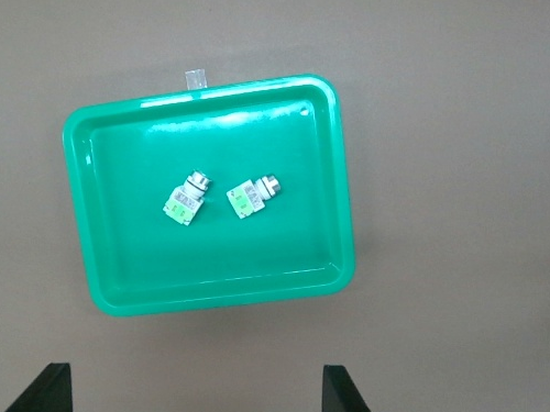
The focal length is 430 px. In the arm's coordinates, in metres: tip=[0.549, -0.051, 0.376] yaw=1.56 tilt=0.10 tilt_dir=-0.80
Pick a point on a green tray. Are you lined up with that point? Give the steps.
Green tray: at (132, 148)
Spot straight below the gripper: (238, 215)
Offset right in the picture ≈ -0.134 m
Offset up in the picture ≈ 0.086 m
Picture right, in the arm's axes = (cos(yaw), sin(yaw)) = (cos(1.56), sin(1.56)) = (0.011, 1.000)
Picture up, in the arm's axes = (-sin(yaw), cos(yaw)) = (-1.000, 0.011)
Move = offset right × picture right + offset up × picture up = -0.134 × (0.011, 1.000) + 0.086 × (-1.000, 0.011) = (-0.087, -0.133) m
Target = tip + move = (0.549, -0.051) + (-0.087, -0.133) = (0.462, -0.184) m
Length of the move = √((-0.087)² + (-0.133)²) = 0.159 m
Lined up (within 0.02 m)? 0.159 ≥ 0.02, so no
